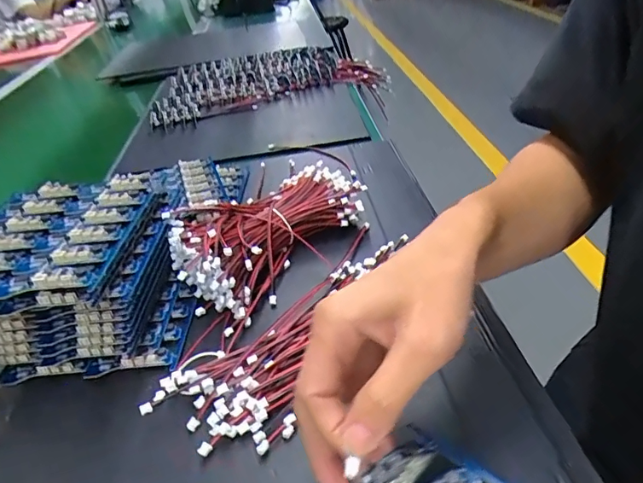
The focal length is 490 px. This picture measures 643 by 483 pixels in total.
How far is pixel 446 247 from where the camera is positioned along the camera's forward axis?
25.2cm

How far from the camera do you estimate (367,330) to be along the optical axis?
23.2 centimetres

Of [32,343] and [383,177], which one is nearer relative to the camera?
[32,343]

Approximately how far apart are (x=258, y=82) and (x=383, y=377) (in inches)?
30.75

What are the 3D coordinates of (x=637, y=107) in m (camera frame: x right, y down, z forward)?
(0.178, -0.075, 0.274)

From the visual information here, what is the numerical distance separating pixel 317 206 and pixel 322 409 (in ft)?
0.89

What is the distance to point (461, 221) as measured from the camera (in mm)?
270

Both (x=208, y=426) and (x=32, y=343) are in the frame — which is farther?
(x=32, y=343)

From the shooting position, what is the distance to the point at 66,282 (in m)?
0.32

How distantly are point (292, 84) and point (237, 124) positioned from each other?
141 mm

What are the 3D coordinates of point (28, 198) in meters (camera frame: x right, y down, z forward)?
(-0.253, -0.037, 0.420)

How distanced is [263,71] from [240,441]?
77.3 cm

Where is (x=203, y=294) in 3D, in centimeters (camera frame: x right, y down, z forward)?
(-10.2, 4.6, 41.9)

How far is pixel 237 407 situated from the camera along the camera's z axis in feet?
1.03

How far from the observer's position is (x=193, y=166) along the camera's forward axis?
62.0 centimetres

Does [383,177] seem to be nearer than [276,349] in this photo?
No

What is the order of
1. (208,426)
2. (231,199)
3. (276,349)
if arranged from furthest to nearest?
(231,199)
(276,349)
(208,426)

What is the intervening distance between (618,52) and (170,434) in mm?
365

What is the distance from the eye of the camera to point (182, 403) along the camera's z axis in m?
0.33

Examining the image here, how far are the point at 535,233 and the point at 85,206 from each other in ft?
1.13

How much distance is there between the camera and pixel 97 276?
0.32 meters

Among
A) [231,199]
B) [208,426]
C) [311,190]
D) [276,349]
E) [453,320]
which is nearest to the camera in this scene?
[453,320]

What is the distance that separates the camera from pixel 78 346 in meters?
0.35
